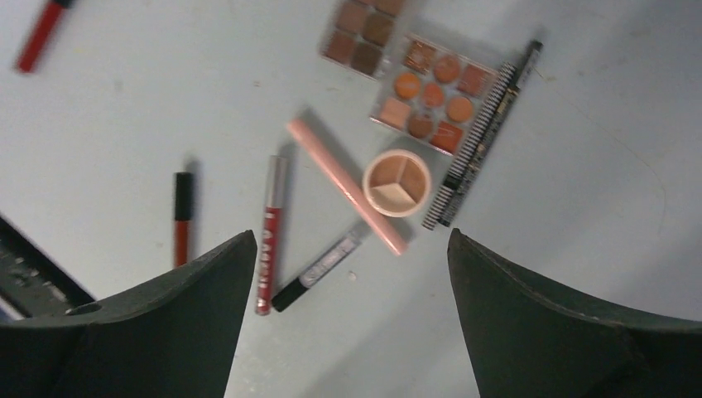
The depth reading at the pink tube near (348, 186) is two hundred sixty-eight millimetres.
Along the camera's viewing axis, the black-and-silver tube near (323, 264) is two hundred eighty-seven millimetres out.
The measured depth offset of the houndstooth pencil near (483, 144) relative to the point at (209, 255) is one hundred forty-three millimetres.
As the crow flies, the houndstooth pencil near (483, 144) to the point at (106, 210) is three hundred fifteen millimetres.
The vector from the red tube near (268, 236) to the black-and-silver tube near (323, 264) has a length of forty-eight millimetres.
